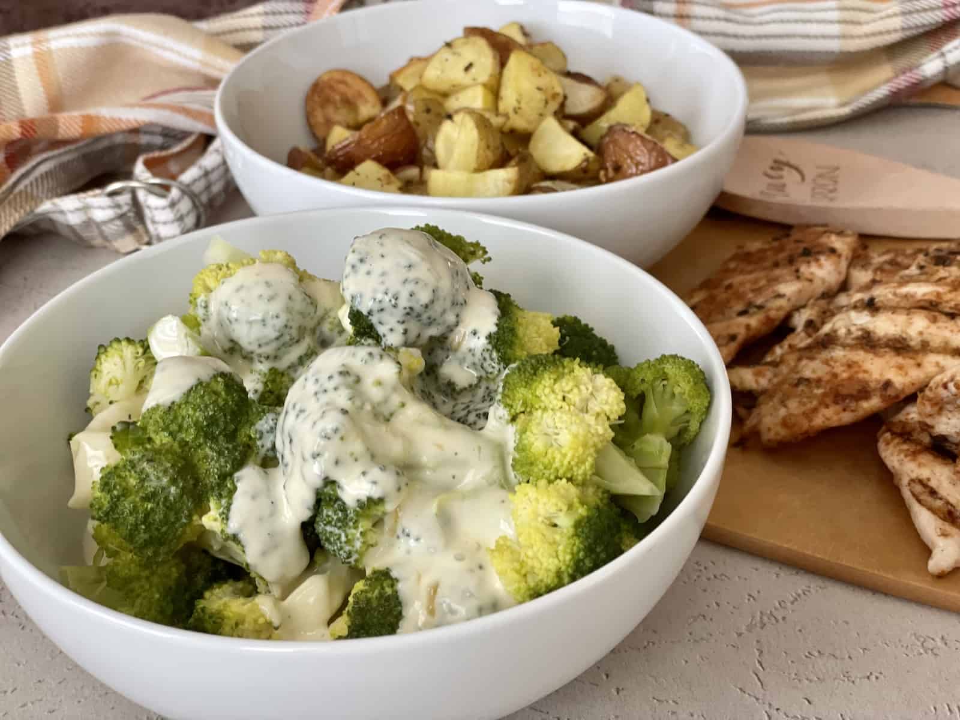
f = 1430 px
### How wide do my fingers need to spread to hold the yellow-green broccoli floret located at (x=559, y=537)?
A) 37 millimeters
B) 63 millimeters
A

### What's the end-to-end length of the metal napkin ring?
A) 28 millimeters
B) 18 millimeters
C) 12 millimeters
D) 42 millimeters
D

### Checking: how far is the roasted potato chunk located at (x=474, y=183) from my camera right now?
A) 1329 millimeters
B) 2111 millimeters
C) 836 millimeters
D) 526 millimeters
D

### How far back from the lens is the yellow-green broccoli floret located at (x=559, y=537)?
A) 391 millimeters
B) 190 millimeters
A

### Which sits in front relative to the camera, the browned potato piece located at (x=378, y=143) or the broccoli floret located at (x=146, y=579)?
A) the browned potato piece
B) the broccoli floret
B

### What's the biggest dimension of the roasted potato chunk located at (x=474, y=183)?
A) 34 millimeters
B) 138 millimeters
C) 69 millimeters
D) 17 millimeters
A

